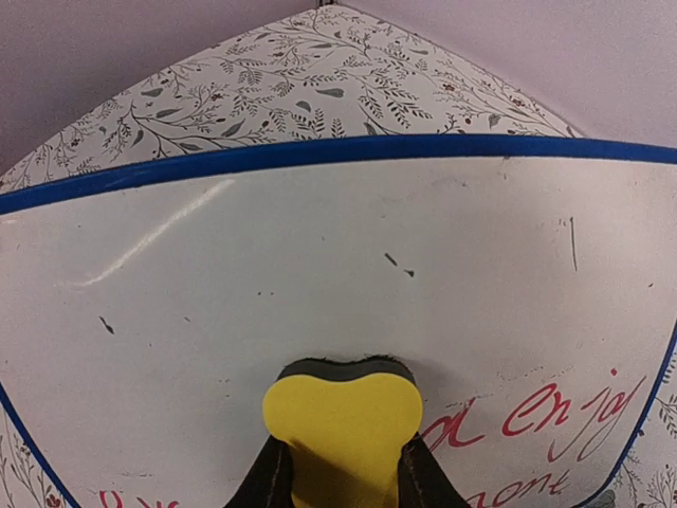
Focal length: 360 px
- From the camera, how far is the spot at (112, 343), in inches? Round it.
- approximately 4 inches
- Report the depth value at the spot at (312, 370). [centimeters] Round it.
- approximately 8 centimeters
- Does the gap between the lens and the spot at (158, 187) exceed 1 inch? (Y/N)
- Y
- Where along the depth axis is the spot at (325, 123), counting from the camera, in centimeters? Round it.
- approximately 35 centimeters
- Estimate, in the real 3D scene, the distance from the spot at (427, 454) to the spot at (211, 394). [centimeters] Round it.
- approximately 6 centimeters
